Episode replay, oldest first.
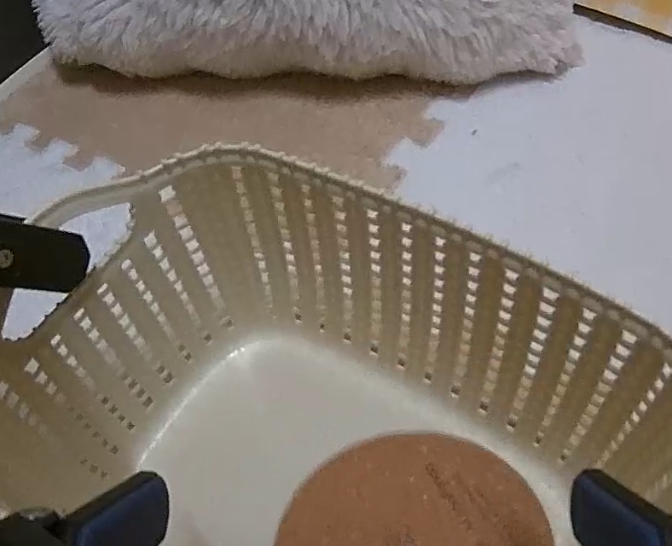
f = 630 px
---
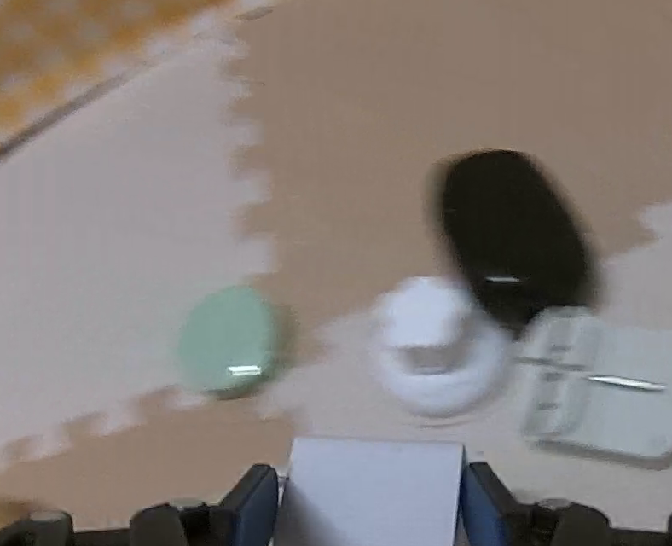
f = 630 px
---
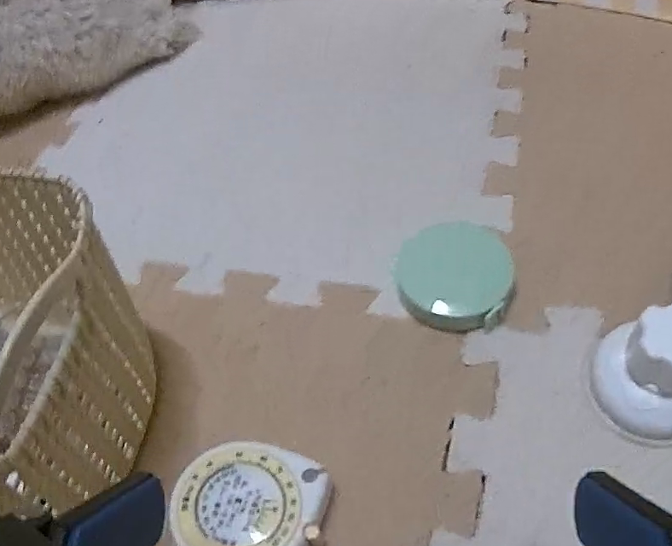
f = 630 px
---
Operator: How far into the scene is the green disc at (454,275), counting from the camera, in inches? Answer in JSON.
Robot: {"estimate_in": 10.2}
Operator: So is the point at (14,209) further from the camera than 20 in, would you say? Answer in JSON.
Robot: {"estimate": false}
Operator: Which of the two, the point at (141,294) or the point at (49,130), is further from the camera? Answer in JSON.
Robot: {"estimate": "point at (49,130)"}
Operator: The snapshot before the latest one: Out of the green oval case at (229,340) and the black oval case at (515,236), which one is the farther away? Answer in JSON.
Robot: {"estimate": "green oval case"}
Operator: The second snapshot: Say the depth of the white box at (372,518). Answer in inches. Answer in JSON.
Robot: {"estimate_in": 5.0}
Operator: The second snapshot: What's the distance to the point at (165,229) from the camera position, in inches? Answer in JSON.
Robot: {"estimate_in": 13.5}
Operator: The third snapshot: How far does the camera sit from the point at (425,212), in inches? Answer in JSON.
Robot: {"estimate_in": 12.0}
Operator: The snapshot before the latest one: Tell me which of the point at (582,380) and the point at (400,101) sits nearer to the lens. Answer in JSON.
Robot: {"estimate": "point at (582,380)"}
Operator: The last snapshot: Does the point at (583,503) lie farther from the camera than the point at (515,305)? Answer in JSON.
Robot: {"estimate": false}
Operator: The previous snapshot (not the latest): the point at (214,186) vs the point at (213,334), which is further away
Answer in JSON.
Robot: {"estimate": "point at (214,186)"}
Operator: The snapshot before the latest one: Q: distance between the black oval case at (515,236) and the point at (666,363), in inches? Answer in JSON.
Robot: {"estimate_in": 2.7}
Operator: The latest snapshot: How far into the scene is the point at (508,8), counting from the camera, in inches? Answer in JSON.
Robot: {"estimate_in": 16.7}
